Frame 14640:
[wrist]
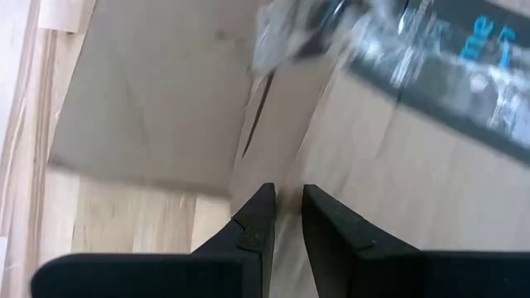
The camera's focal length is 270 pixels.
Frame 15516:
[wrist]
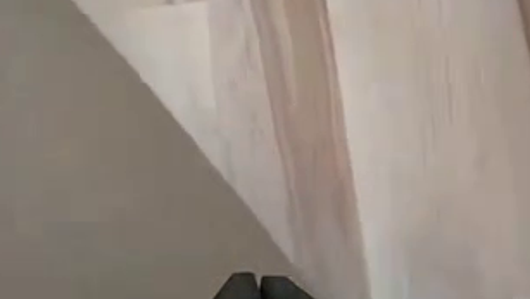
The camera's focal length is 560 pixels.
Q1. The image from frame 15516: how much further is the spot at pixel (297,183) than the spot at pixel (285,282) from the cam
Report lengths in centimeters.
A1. My estimate is 9.3 cm.

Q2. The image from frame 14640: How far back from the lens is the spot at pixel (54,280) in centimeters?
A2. The depth is 3.5 cm.

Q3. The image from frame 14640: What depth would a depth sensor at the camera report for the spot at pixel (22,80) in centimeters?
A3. That's 19.7 cm.

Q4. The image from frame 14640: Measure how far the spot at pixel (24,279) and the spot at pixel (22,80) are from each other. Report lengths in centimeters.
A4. Straight line: 14.6 cm.

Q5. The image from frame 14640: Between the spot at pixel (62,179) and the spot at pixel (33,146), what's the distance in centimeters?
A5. roughly 3.3 cm

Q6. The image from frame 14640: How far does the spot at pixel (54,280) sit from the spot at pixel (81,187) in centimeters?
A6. Somewhere around 19.5 cm.

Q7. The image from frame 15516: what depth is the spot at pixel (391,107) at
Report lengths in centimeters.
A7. Estimated at 20.3 cm.

